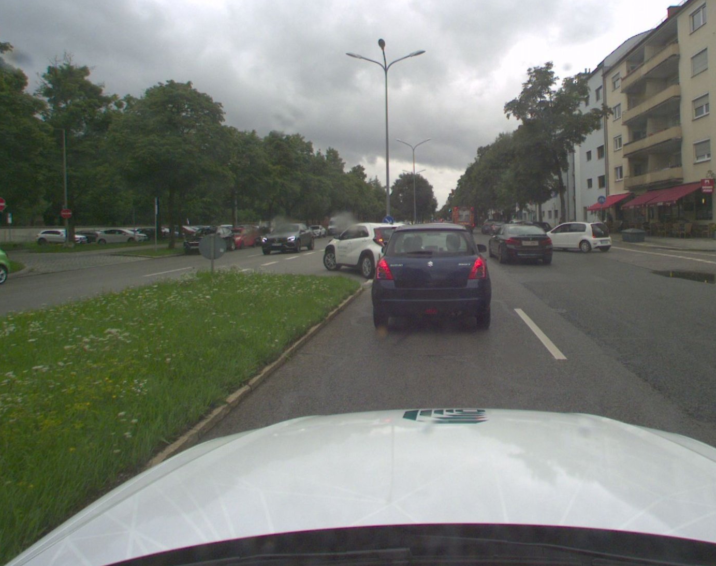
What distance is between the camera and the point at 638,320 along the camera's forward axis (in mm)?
7114

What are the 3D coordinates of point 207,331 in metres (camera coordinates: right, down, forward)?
(-1.63, 0.50, 6.14)

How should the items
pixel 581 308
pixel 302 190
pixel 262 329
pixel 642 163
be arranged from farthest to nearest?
pixel 302 190, pixel 642 163, pixel 581 308, pixel 262 329

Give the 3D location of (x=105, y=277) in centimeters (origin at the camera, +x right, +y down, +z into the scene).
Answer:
(-812, -29, 1833)

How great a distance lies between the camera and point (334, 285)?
10.0 meters

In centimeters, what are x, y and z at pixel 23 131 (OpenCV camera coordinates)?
(-1156, -539, 1928)

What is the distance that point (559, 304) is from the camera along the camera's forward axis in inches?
340

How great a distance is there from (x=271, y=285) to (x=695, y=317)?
7452 millimetres

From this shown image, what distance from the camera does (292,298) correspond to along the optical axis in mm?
8233

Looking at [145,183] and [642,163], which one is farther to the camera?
[642,163]

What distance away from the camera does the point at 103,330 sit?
23.0 feet

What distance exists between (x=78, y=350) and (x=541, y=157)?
30419mm

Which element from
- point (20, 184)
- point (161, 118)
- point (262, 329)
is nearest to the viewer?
point (262, 329)

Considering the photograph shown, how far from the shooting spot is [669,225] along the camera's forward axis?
94.9 ft

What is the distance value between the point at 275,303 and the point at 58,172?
37748 millimetres

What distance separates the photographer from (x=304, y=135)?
58.0 metres

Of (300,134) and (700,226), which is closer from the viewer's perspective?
(700,226)

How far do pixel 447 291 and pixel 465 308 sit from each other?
34 cm

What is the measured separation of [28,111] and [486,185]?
49330 mm

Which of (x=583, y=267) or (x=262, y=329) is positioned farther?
(x=583, y=267)

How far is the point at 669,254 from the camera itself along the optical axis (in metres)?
19.0

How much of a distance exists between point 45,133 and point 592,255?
22238mm

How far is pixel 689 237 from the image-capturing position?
27.3m
